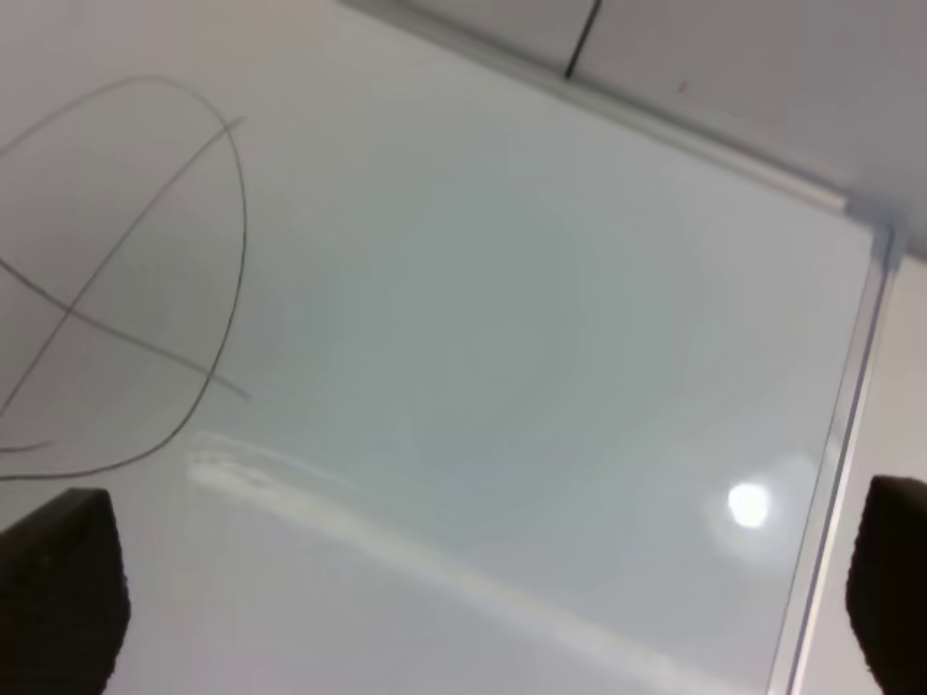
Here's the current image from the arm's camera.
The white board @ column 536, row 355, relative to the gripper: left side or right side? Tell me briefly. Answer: Right.
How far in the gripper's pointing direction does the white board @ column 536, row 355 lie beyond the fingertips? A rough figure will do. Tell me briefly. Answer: 40 centimeters in the pointing direction.
